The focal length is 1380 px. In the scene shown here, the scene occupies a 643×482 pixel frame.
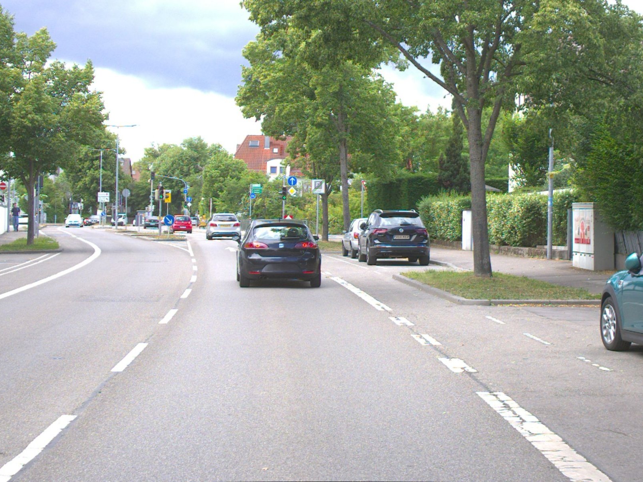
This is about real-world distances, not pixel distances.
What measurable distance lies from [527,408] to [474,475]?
9.30ft

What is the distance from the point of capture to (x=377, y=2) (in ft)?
90.0

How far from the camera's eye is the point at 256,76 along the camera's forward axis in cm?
5169

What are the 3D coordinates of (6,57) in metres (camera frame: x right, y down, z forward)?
(-12.33, -7.13, 53.87)

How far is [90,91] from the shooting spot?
2243 inches

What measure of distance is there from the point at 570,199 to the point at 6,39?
85.4 ft

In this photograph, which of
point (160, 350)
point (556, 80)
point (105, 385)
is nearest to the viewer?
point (105, 385)

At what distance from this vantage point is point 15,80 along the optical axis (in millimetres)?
53396

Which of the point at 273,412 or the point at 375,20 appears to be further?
the point at 375,20

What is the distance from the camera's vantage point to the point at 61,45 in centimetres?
5492

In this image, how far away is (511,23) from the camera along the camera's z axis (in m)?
27.1

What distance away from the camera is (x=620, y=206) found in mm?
31493

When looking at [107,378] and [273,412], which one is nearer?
[273,412]

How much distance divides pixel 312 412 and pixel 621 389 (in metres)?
3.02

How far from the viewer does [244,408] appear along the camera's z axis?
11.0 meters

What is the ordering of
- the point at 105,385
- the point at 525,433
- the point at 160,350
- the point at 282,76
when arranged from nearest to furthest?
the point at 525,433
the point at 105,385
the point at 160,350
the point at 282,76

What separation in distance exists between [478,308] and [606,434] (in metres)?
12.9

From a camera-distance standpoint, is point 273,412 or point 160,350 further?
point 160,350

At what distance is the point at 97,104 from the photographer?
53336 millimetres

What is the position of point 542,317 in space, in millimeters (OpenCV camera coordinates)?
(3262, 1130, 20297)

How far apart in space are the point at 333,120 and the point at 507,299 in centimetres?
2834

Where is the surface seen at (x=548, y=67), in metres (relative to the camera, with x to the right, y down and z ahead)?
(4.31, -3.27, 26.10)

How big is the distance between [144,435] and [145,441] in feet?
0.74
